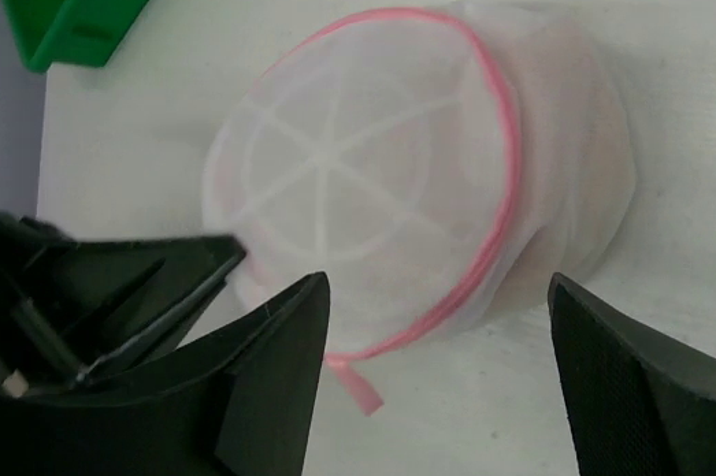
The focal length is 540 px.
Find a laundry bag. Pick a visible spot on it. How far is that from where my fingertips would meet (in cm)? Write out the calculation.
Where the fingertips would meet: at (434, 271), depth: about 14.9 cm
Laundry bag: at (433, 156), depth: about 21.5 cm
Ahead = object depth - fingertip depth = 21.5 - 14.9 = 6.6 cm
Right of the fingertips: about -0.1 cm
Down from the fingertips: about -3.8 cm
Straight-line distance = sqrt(ahead^2 + right^2 + down^2) = sqrt(6.6^2 + (-0.1)^2 + (-3.8)^2) = 7.6 cm
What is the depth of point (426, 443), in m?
0.335
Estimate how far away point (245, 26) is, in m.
0.421
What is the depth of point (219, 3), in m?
0.438
